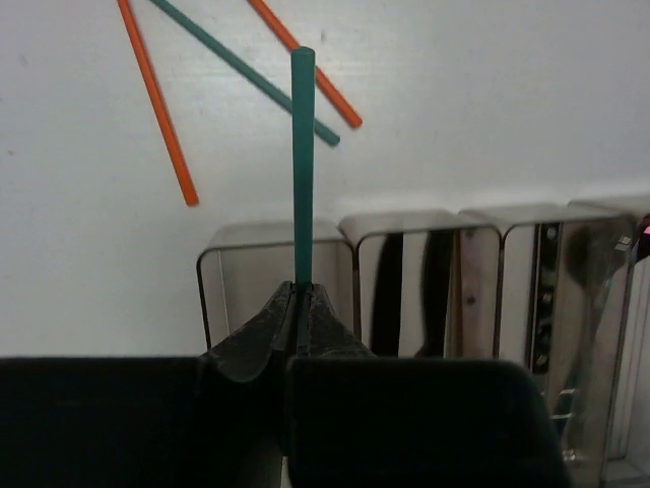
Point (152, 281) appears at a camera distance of 254 millimetres.
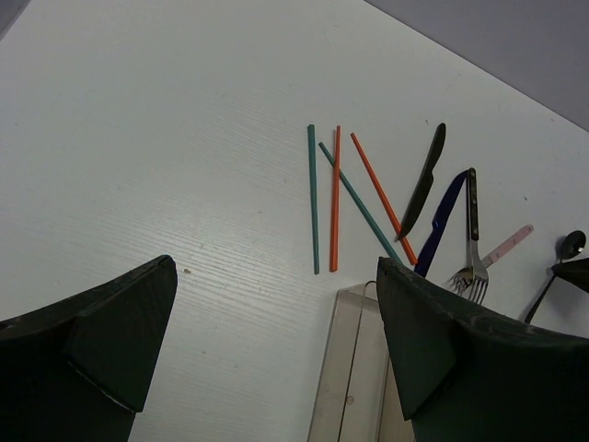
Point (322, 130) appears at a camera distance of 463 millimetres.
